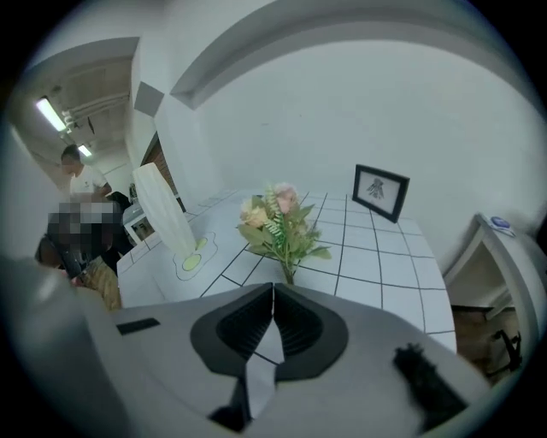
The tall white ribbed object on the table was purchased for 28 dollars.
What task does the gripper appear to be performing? The gripper appears to be handling or arranging the flowers on the table.
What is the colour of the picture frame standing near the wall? Black
i need the depth for the flowers near (278, 225)
Use centimetres. Number only. 18.3
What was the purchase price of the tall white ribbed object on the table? The tall white ribbed object was purchased for 28 dollars.
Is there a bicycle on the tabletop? No, there is not.
